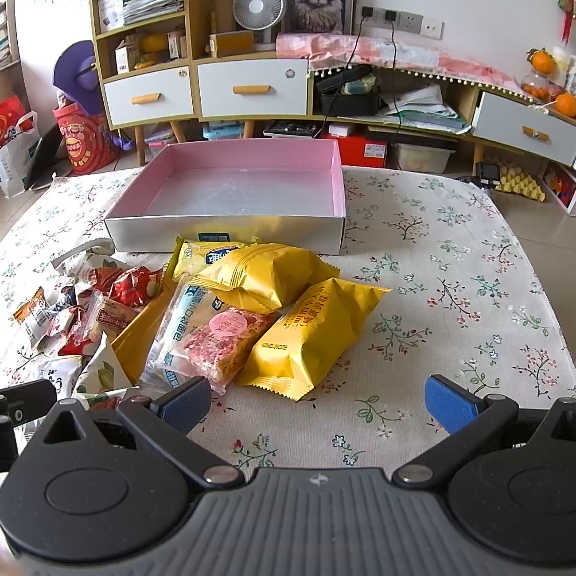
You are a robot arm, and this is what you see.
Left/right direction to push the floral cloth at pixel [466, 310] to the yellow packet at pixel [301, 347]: left.
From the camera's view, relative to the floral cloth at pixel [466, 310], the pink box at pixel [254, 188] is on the left.
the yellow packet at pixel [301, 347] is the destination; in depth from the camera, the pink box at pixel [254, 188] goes closer
